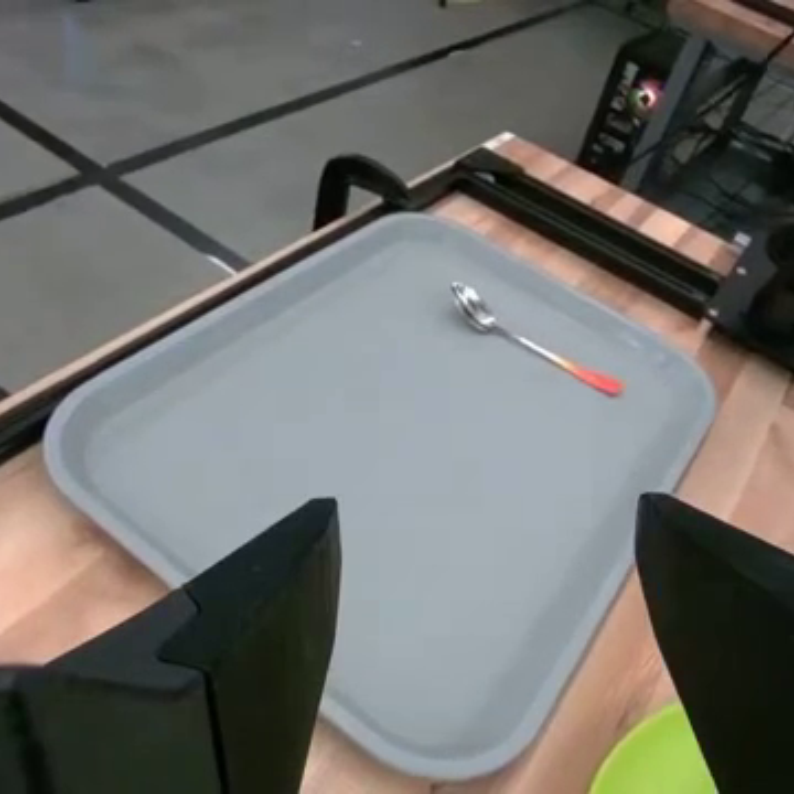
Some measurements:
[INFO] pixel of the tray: (261, 420)
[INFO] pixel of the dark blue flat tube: not in this picture
